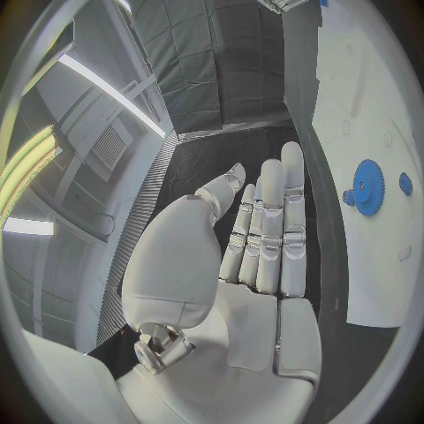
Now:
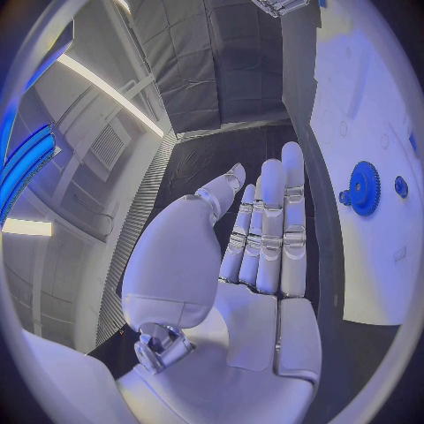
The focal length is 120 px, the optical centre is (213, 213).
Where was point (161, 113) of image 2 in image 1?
[162, 114]
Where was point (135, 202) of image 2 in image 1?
[136, 203]
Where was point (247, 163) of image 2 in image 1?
[248, 164]
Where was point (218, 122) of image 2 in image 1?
[219, 123]
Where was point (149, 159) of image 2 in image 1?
[151, 159]
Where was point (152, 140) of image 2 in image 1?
[154, 140]
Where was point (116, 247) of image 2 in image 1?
[117, 247]
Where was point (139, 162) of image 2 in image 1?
[140, 162]
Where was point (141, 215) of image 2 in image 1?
[142, 215]
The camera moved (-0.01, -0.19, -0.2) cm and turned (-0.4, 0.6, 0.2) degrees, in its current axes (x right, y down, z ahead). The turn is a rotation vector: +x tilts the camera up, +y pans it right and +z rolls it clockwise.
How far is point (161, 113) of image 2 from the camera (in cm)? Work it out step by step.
Match in image 1: (162, 114)
Lens distortion: too large to triangulate
Estimated depth: about 233.8 cm
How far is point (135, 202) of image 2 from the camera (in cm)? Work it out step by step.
Match in image 1: (136, 203)
Lens distortion: too large to triangulate
Estimated depth: about 126.9 cm
